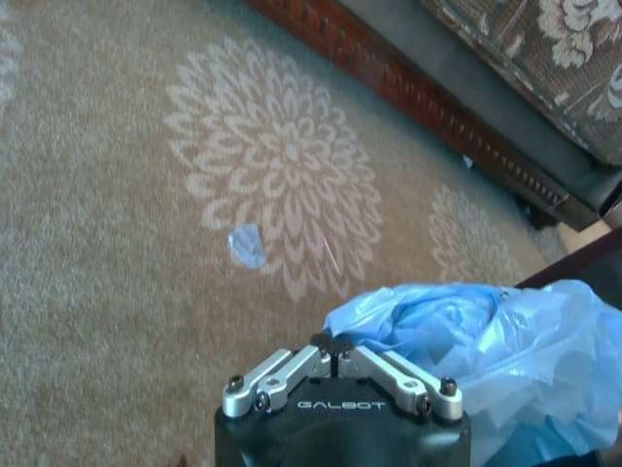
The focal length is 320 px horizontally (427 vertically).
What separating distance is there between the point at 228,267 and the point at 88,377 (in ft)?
0.596

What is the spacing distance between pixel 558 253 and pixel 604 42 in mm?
826

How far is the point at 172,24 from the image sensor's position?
550 millimetres

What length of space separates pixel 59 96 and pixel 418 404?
0.492m

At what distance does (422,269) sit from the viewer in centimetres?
69.4

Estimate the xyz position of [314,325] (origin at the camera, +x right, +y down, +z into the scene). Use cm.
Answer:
(-0.3, 9.9, 48.3)

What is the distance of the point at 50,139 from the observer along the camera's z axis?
0.370 metres

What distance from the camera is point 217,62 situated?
57.8 cm

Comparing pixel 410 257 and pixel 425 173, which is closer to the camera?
pixel 410 257

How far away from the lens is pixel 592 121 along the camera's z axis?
724mm

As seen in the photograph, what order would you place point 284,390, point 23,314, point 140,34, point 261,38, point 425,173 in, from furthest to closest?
point 425,173 > point 261,38 > point 140,34 > point 23,314 > point 284,390

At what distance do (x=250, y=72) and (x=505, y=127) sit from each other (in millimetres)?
672

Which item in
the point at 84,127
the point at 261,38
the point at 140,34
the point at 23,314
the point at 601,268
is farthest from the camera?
the point at 261,38

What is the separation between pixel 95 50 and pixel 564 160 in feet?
3.833

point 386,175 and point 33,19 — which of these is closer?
point 33,19

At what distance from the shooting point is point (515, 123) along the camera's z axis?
82.9 cm

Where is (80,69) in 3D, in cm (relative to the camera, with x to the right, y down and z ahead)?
(-32.1, -17.2, 42.5)

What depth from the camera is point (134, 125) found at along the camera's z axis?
440 mm

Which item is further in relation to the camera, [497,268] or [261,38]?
[497,268]

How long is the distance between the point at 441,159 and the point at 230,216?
0.728 m

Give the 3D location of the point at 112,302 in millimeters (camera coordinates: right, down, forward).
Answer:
(-226, 53, 347)

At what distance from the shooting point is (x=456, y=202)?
91.0cm

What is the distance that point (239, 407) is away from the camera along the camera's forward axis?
11.7cm
